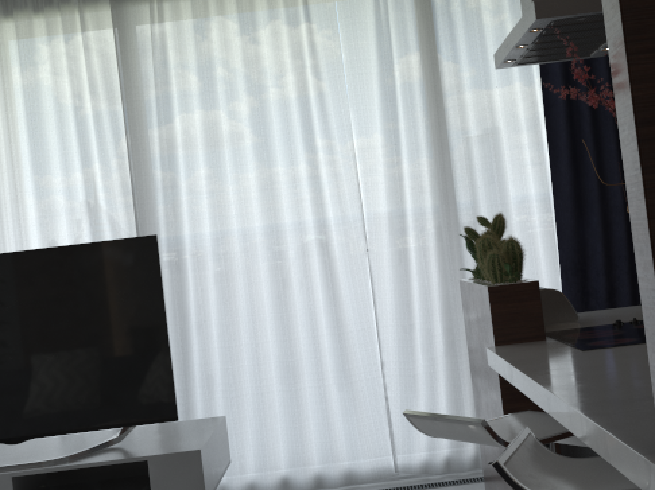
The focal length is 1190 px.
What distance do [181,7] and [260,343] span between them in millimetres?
1700

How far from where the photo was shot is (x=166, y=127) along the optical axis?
18.9 ft

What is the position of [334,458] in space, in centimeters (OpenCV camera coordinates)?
(4, 103, 578)

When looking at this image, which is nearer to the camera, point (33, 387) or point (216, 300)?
point (33, 387)

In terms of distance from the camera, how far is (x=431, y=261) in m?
5.82

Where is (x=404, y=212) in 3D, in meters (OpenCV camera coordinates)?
(0.38, -0.16, 5.78)

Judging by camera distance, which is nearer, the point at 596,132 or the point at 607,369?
the point at 607,369

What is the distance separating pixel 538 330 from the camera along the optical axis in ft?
13.2

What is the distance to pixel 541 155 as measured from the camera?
5739 millimetres

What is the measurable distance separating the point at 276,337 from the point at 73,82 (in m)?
1.59

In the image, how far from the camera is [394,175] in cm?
574

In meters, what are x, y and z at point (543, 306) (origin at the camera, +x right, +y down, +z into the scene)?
(0.84, 0.24, 4.59)

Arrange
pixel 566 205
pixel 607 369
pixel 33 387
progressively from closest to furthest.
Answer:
pixel 607 369 < pixel 33 387 < pixel 566 205

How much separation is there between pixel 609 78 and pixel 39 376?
9.89 ft

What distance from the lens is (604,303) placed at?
5707 mm

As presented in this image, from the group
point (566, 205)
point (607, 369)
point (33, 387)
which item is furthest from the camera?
point (566, 205)

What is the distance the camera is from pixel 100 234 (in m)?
5.83

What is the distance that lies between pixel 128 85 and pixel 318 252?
124 centimetres

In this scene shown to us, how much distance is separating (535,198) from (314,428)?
1.56 meters

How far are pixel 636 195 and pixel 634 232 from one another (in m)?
0.07

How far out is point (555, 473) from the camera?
8.03 ft

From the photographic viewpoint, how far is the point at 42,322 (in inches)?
177
